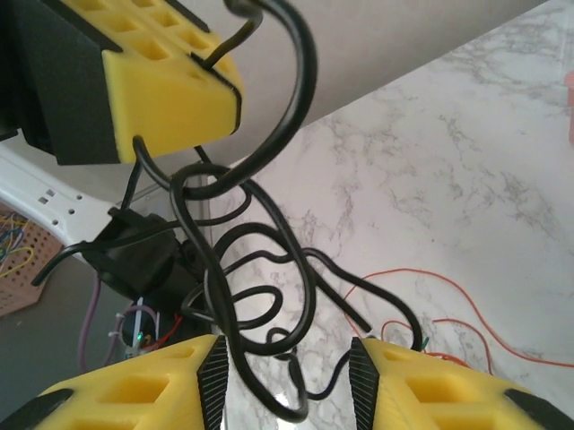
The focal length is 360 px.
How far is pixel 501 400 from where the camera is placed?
0.061 metres

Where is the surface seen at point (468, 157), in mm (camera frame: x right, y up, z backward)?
(221, 74, -428)

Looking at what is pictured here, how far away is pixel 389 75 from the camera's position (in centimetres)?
65.7

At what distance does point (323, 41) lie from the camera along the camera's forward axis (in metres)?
0.593

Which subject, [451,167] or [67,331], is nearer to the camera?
[451,167]

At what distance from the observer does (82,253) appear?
1.172ft

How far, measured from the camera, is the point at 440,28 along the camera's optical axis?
24.43 inches

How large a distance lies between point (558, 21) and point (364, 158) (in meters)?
0.356

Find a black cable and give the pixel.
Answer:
(309,76)

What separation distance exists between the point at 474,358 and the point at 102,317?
49.2 cm

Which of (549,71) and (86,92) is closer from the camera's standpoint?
(86,92)

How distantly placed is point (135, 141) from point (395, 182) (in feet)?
1.283

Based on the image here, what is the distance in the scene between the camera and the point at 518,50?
515mm

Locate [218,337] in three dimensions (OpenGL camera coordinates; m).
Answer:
(-0.017, -0.030, -0.088)

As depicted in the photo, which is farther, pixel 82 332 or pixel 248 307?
pixel 82 332

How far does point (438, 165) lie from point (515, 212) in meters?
0.112

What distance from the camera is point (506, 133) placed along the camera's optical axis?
1.401 ft

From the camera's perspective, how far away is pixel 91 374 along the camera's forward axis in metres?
0.070
